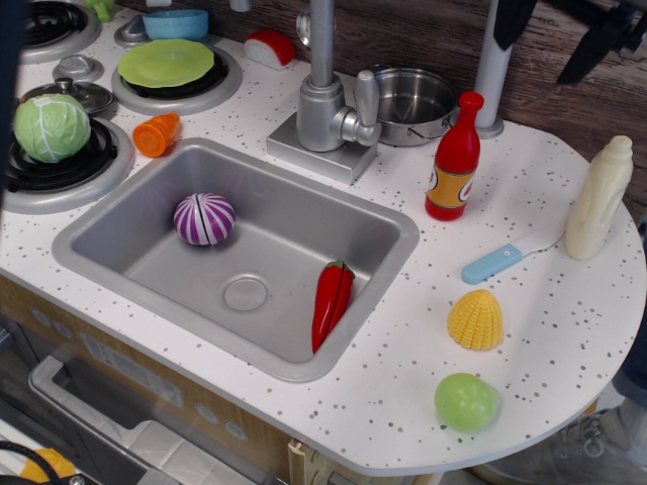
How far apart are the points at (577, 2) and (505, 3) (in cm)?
4.2
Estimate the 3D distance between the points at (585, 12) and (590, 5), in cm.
0.5
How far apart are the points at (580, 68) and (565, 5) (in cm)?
3.9
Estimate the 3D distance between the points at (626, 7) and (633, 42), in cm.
2.0
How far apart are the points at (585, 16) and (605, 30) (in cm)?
1.8
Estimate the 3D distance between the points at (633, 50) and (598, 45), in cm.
2.0
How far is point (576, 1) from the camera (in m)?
0.36
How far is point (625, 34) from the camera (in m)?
0.36
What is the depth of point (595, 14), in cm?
36.0
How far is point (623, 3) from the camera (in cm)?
34.2
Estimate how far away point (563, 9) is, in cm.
37.1
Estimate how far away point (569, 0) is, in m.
0.36
